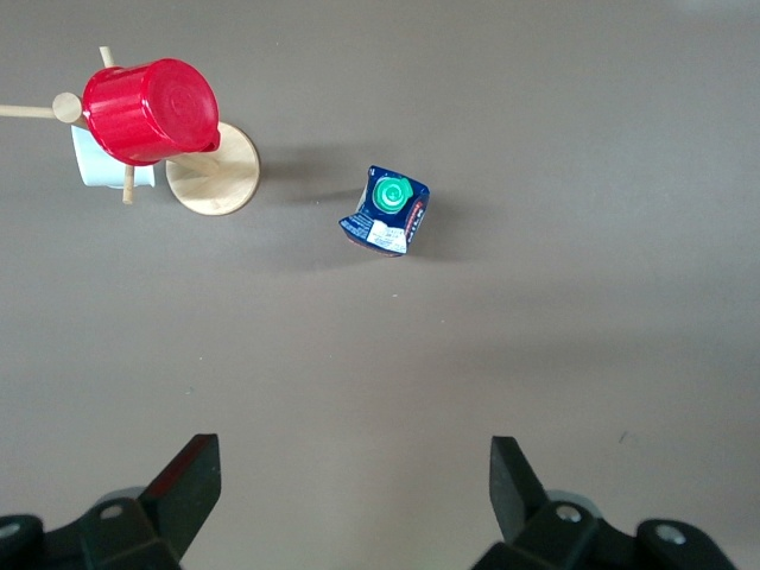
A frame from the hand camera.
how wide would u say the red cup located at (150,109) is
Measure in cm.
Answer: 10.0 centimeters.
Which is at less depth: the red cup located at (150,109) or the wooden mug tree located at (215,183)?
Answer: The red cup.
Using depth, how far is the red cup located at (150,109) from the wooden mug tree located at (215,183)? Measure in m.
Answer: 0.275 meters.
